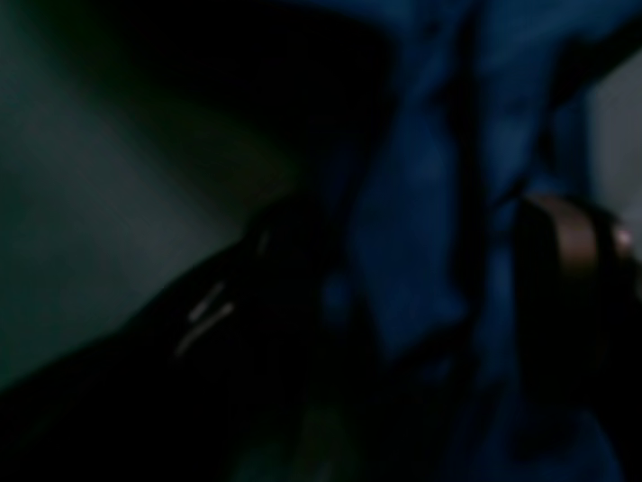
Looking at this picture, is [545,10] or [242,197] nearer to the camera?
[242,197]

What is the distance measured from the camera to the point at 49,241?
4.91 inches

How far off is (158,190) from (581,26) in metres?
0.161

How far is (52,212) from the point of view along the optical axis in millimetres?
125

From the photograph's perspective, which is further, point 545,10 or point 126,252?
point 545,10

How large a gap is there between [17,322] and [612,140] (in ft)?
0.654

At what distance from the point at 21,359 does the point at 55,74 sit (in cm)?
6.4

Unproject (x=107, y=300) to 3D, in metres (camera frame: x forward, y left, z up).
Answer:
(0.127, 0.048, -0.014)

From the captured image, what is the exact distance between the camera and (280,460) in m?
0.136

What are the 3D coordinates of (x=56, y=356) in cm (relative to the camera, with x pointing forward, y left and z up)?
(12.3, 5.7, -2.6)

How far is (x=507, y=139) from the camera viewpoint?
164 millimetres

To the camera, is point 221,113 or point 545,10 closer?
point 221,113

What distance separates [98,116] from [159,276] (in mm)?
39

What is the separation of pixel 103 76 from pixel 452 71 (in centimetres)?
9.9

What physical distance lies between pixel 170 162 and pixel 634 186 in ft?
0.561

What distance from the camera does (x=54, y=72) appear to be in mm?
128

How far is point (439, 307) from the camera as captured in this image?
148 mm

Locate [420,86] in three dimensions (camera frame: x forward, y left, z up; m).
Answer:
(0.157, -0.032, 0.049)

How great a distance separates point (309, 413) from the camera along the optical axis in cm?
14.1

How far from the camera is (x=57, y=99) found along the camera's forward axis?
128 mm

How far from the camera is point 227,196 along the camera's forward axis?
0.136 m
